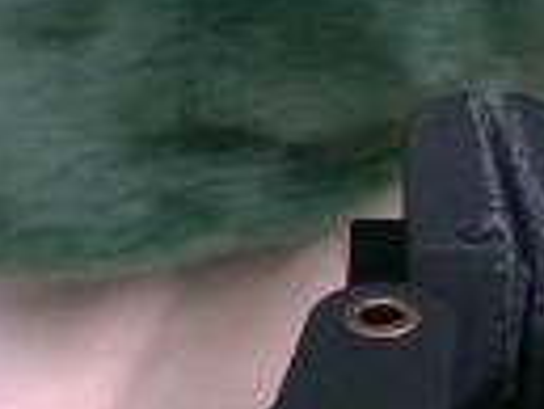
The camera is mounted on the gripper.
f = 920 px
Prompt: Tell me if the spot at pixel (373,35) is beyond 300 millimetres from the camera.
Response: no

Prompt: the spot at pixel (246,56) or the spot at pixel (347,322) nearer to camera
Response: the spot at pixel (347,322)

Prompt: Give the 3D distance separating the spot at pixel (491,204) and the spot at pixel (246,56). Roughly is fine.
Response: 53 millimetres

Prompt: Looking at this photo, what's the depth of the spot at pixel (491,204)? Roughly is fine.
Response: 82 millimetres

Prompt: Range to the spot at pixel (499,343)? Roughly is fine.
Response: 78 millimetres

